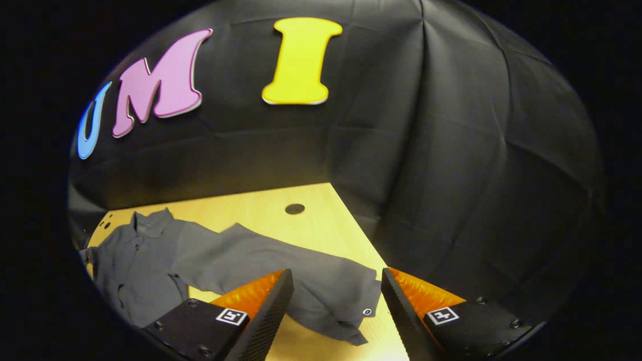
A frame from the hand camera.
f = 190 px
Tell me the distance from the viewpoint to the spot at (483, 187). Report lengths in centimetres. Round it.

31

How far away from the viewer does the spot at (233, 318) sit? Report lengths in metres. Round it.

0.05

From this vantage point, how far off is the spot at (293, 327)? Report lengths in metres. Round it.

0.17

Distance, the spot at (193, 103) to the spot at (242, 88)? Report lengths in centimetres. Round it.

14

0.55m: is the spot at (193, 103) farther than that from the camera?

no

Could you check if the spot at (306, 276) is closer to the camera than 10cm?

no

